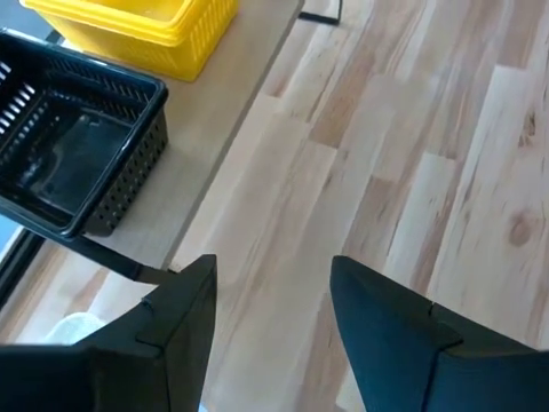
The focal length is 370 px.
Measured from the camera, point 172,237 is 25.5 centimeters away.
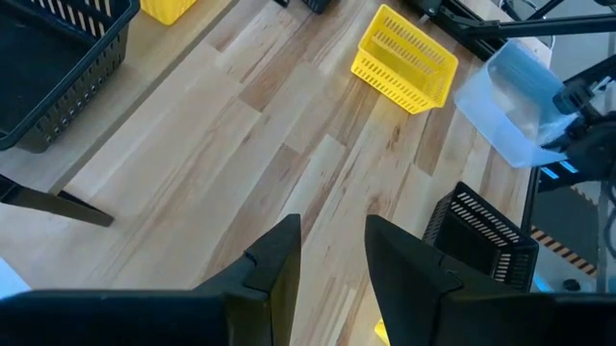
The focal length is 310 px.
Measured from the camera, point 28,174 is 18.6 centimeters away.
